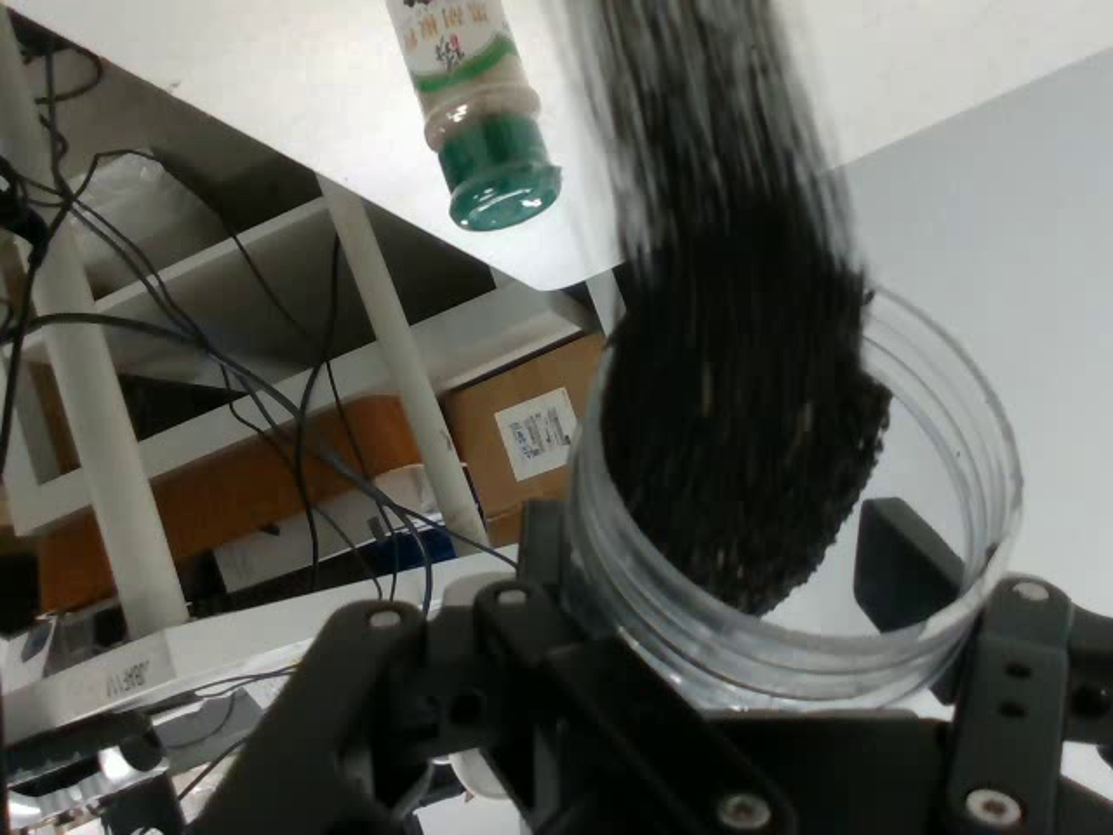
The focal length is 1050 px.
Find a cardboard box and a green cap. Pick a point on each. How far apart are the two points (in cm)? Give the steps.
Cardboard box: at (522, 427), depth ≈ 133.0 cm
Green cap: at (498, 171), depth ≈ 31.8 cm
Difference across the image ≈ 9.1 cm
Depth difference = 133.0 - 31.8 = 101.2 cm
Total distance = sqrt(difference across the image^2 + depth difference^2) = sqrt(9.1^2 + 101.2^2) = 101.6 cm
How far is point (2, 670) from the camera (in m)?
1.202
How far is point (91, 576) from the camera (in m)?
1.252
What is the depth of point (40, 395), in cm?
135.8
